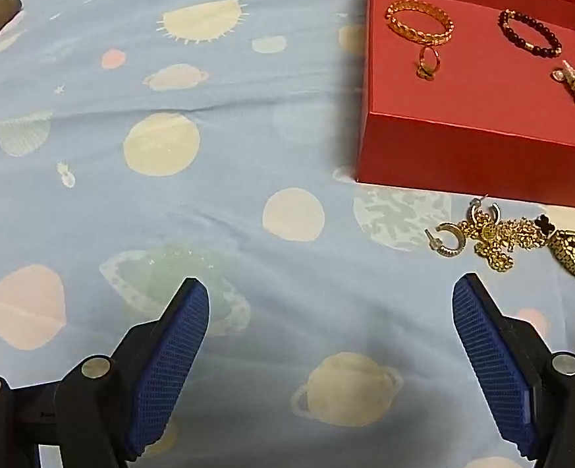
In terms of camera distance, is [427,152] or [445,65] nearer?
[427,152]

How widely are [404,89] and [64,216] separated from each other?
0.22 metres

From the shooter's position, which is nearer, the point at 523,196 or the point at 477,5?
the point at 523,196

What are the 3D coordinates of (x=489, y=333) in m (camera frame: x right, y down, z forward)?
(0.048, 0.025, 0.089)

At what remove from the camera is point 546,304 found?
0.17 meters

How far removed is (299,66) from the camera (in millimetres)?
255

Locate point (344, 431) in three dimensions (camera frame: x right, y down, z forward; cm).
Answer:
(2.0, 7.8, 14.7)

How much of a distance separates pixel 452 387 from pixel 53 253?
0.20 meters

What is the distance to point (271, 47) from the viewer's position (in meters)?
0.27

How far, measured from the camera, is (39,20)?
296 millimetres

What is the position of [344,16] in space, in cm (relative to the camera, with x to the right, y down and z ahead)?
(4.3, -17.3, 29.2)

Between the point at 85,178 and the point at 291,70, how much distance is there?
14.7 cm

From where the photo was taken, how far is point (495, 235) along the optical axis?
0.19 m

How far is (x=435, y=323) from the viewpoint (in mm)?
169

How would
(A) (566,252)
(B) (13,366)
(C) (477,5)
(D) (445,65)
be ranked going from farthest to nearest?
1. (C) (477,5)
2. (D) (445,65)
3. (A) (566,252)
4. (B) (13,366)

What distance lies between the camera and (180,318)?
101 mm

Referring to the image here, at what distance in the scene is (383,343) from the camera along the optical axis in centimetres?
16.5

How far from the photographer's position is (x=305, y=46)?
0.27 meters

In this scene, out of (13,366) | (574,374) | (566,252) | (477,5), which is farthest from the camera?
(477,5)

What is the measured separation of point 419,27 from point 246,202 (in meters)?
0.21

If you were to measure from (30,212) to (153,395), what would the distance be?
166mm

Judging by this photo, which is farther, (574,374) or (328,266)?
(328,266)

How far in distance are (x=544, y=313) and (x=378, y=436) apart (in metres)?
0.10
